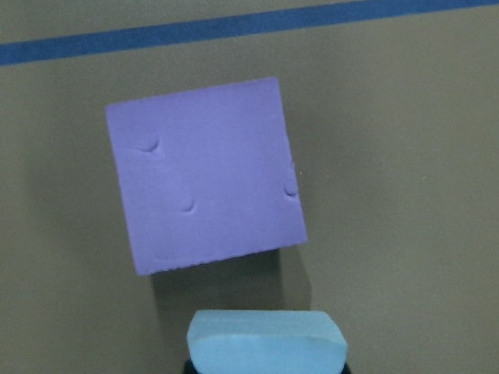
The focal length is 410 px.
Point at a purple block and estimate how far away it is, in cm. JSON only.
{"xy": [205, 165], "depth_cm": 14.4}
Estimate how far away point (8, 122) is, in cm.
19.9
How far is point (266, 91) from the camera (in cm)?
14.5
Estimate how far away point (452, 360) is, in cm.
21.7
